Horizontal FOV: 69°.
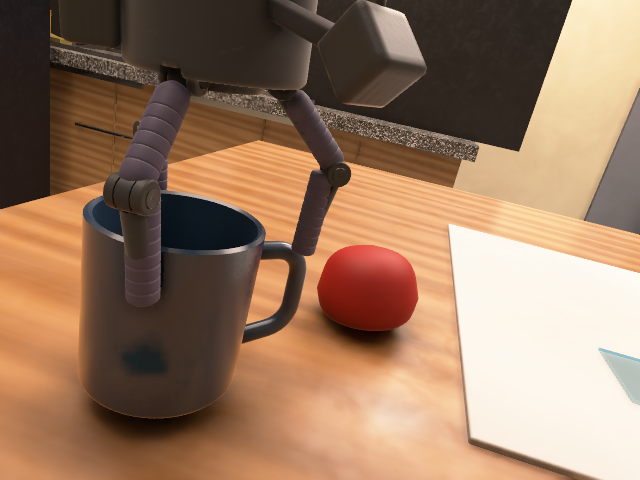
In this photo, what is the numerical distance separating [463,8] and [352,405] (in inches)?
74.52

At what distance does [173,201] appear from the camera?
10.88 inches

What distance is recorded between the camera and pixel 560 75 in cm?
325.3

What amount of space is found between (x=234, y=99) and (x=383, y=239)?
1.489 metres

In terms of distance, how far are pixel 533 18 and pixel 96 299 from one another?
1996 millimetres

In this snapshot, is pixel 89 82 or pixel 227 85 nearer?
pixel 227 85

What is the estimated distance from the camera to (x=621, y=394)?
0.363 metres

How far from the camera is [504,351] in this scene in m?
0.390

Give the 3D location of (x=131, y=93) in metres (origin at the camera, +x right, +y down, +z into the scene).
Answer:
(-0.865, -0.672, 2.122)

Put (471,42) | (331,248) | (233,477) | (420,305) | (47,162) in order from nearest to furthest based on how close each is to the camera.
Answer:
(233,477) < (420,305) < (331,248) < (471,42) < (47,162)

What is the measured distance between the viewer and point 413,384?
1.078 ft

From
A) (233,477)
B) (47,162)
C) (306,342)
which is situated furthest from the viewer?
(47,162)

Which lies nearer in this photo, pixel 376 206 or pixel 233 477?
pixel 233 477

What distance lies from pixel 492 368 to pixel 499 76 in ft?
5.780

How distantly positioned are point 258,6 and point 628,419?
0.365 metres

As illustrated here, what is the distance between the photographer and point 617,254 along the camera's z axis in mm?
800

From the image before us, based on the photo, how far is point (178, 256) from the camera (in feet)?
0.658

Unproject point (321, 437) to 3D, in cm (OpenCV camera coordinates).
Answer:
(0.1, 11.3, 26.4)

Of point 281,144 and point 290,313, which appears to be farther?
point 281,144

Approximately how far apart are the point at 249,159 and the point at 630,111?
3322 millimetres

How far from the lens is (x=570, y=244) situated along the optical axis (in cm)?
79.9

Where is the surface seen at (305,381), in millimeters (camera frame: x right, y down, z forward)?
(-10, 94, 307)

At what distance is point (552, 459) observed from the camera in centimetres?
27.8
